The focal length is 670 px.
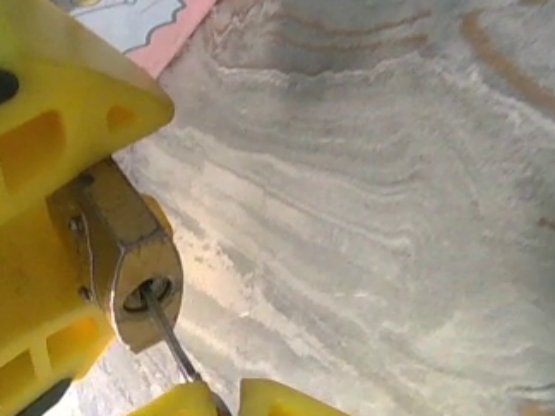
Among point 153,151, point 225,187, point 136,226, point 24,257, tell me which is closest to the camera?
point 136,226

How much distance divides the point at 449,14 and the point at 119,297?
0.06 m

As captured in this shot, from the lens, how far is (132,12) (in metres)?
0.14

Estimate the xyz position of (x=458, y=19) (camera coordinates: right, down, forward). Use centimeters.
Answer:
(2.5, -2.6, 9.3)

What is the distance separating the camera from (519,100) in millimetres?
85

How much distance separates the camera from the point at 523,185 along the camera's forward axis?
0.08 metres

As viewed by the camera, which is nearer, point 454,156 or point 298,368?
point 454,156

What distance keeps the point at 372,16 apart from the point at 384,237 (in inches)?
1.38

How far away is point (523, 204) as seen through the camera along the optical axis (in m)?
0.08

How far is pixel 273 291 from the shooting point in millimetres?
125

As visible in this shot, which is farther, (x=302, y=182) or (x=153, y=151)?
(x=153, y=151)

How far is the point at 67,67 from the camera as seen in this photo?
0.08 meters

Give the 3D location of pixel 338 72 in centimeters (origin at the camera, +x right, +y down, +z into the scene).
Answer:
(1.0, -2.3, 11.3)

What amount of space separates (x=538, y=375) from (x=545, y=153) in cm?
2.6

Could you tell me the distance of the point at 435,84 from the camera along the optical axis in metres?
0.10

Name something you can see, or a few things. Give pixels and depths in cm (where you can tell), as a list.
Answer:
- key [177,356]
- padlock [125,264]: 8.6 cm

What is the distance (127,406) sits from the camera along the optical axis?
0.17m

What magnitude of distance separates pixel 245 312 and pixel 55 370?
0.123 feet
